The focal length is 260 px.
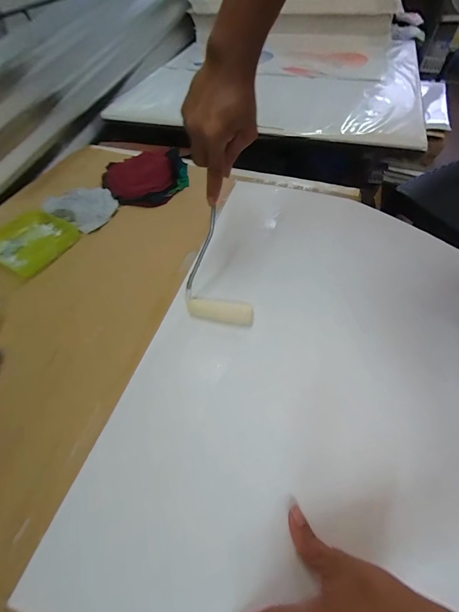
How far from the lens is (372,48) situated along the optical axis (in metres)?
0.931

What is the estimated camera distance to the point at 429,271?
565mm

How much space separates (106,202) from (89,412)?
0.426 m

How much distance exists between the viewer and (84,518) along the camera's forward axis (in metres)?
0.280

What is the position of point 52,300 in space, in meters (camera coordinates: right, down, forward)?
(-0.286, -0.009, 0.428)

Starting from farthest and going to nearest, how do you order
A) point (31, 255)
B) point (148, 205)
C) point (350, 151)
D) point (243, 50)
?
point (350, 151), point (148, 205), point (31, 255), point (243, 50)

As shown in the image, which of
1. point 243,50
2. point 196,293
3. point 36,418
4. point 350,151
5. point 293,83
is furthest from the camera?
point 293,83

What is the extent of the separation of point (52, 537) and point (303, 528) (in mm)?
254

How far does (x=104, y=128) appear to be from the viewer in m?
0.748

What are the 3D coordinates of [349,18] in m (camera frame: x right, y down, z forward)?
(0.400, -0.959, 0.881)

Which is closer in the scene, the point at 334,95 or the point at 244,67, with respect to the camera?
the point at 244,67

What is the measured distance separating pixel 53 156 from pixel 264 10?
2.162ft

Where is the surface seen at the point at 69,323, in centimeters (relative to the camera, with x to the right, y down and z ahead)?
(-24.5, 2.7, 40.5)

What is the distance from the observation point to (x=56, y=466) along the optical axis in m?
0.302

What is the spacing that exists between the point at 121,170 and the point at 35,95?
24.1cm

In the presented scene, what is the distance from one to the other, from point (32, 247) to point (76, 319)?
212 mm

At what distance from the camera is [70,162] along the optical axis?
2.117 ft

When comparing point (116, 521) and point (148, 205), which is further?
point (148, 205)

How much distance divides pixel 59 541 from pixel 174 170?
635 mm

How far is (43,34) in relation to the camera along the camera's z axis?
57.0cm

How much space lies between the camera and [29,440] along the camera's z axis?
0.313 metres

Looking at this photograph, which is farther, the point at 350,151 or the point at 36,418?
the point at 350,151

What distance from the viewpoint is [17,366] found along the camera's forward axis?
1.203 ft
